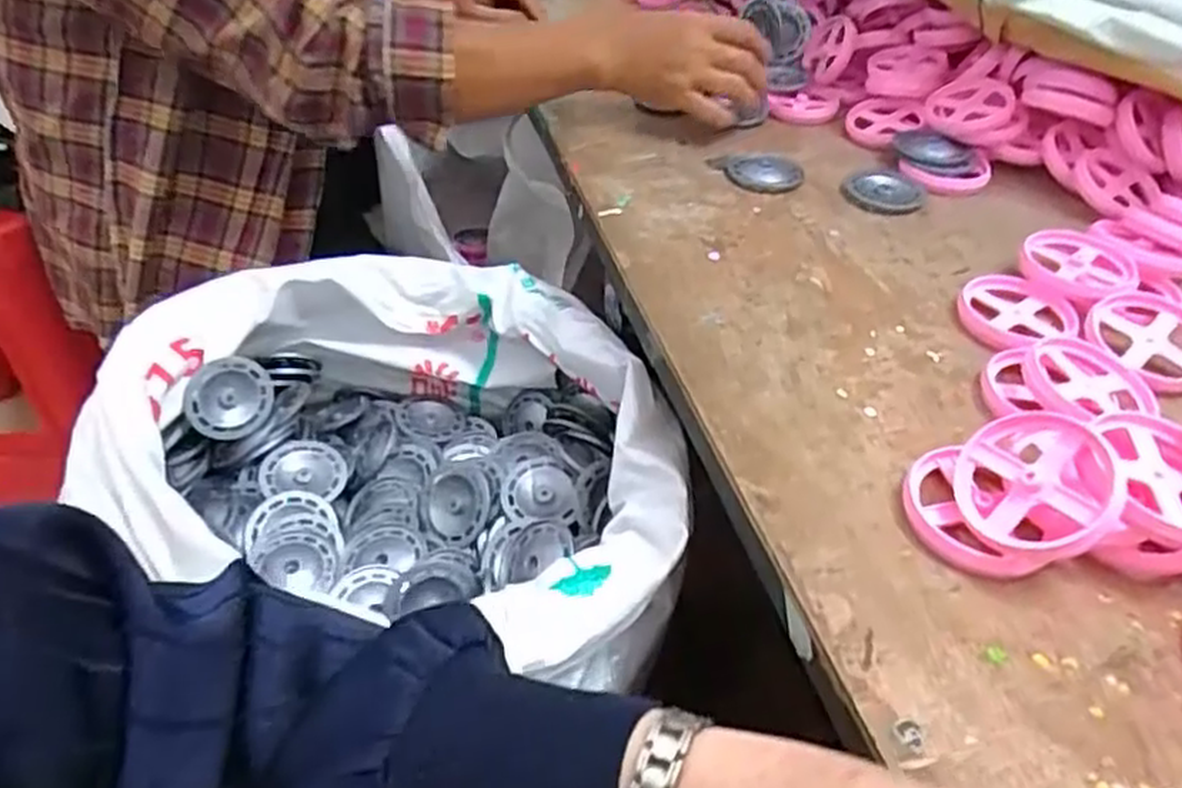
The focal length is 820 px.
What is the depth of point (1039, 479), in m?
0.340
